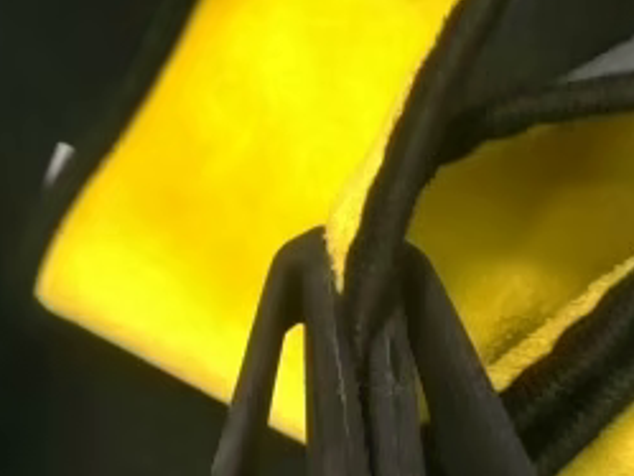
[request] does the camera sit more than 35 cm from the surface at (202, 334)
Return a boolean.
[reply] false
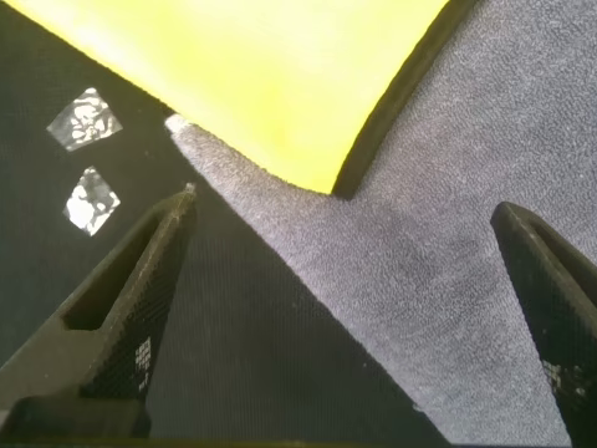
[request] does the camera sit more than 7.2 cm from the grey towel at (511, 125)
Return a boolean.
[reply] true
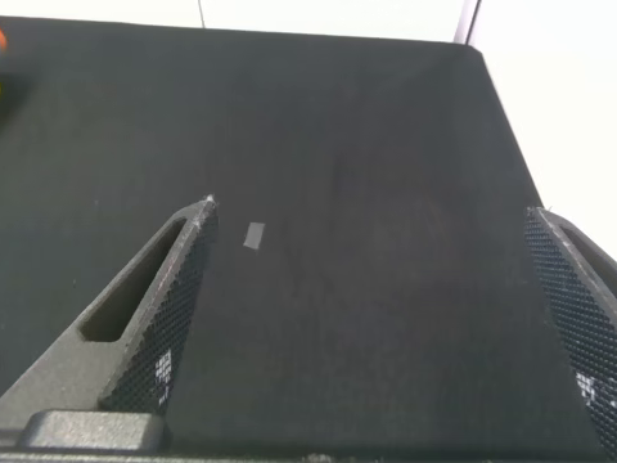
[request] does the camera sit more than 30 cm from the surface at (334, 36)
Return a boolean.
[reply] true
